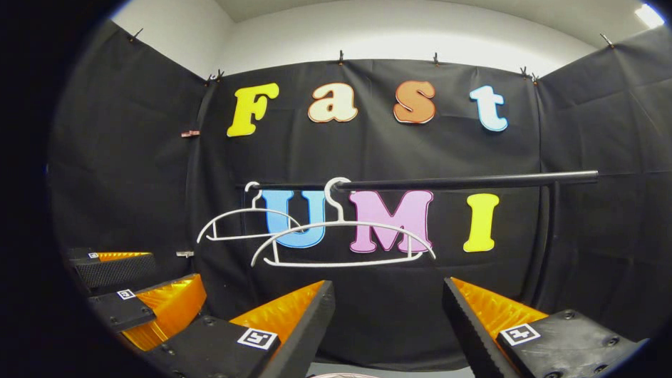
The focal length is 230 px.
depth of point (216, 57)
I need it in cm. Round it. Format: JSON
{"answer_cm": 122}
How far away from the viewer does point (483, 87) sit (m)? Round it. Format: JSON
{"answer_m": 0.93}
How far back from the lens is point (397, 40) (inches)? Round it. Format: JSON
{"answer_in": 46}
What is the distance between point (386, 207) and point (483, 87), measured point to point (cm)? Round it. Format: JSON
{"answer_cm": 91}
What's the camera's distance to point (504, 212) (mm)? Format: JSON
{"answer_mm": 842}
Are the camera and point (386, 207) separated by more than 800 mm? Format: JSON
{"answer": true}
